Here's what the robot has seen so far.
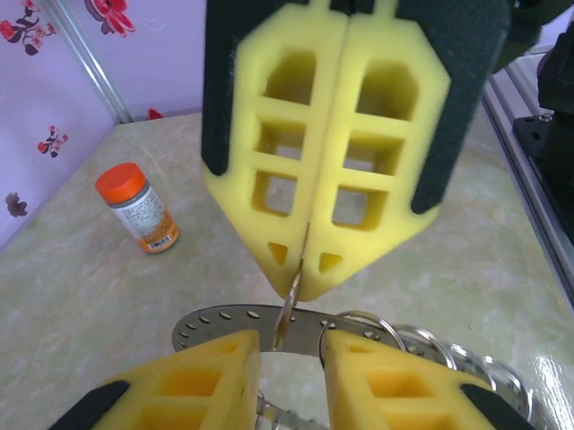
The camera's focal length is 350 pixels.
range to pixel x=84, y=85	725 millimetres
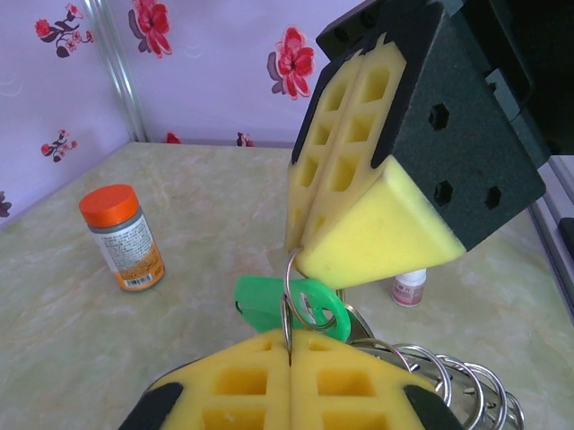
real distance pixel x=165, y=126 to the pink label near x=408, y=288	640 millimetres
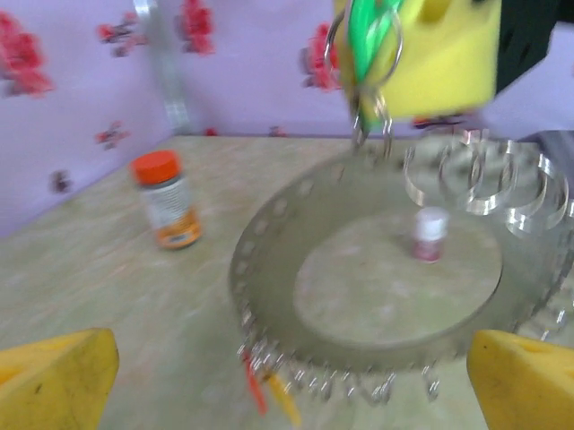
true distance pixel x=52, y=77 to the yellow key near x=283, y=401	614 millimetres
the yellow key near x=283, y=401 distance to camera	249 millimetres
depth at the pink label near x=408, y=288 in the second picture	323 millimetres
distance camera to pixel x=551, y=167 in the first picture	377 millimetres
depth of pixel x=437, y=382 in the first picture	64 millimetres
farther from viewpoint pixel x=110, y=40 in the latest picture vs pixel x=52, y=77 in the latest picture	pixel x=110, y=40 in the latest picture
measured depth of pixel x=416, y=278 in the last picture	335 millimetres
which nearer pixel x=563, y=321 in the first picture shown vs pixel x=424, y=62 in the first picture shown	pixel x=424, y=62 in the first picture shown
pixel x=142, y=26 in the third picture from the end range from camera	672 millimetres
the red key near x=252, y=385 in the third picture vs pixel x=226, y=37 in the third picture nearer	the red key near x=252, y=385 in the third picture
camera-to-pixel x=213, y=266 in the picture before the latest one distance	407 millimetres
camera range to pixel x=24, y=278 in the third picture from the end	475 millimetres
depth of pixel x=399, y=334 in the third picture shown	284 millimetres
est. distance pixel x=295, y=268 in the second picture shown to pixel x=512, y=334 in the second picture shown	294 millimetres
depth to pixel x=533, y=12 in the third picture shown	98 millimetres
